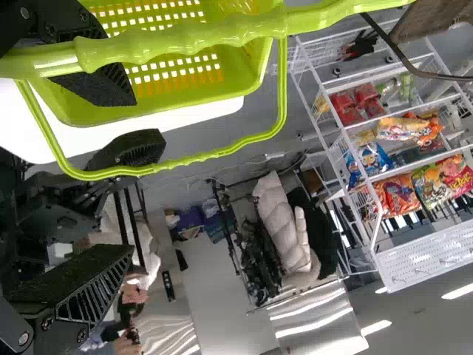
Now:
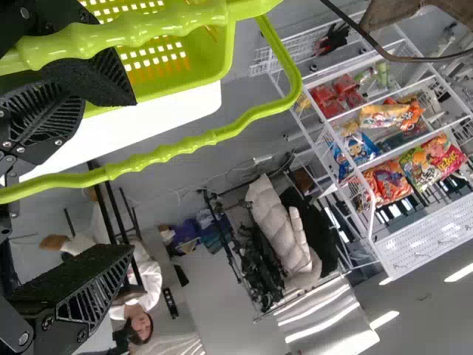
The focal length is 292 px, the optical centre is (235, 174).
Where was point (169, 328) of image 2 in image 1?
[164, 309]
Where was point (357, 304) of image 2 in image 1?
[350, 309]
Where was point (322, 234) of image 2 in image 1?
[325, 238]
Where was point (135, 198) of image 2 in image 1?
[146, 181]
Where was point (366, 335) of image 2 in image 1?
[355, 340]
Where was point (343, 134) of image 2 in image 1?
[358, 143]
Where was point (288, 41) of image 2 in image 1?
[315, 44]
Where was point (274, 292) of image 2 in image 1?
[270, 288]
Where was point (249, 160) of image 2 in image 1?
[261, 156]
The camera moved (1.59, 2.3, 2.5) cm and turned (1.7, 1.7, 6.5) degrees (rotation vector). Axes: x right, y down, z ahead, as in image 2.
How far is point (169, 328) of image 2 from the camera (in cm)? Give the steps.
Match in image 1: (164, 309)
Lens distortion: small
With the camera's turn undone = (164, 309) rotated by (-1.7, -1.7, -6.5) degrees = (170, 329)
Disparity in x = 170 - 169 = 1 px, too small to triangulate
Depth: about 339.2 cm
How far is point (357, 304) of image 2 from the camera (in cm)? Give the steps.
Match in image 1: (350, 309)
Lens distortion: small
With the camera's turn undone = (350, 309) rotated by (-1.7, -1.7, -6.5) degrees = (357, 304)
Disparity in x = 357 - 357 = 0 px, too small to triangulate
Depth: about 348.9 cm
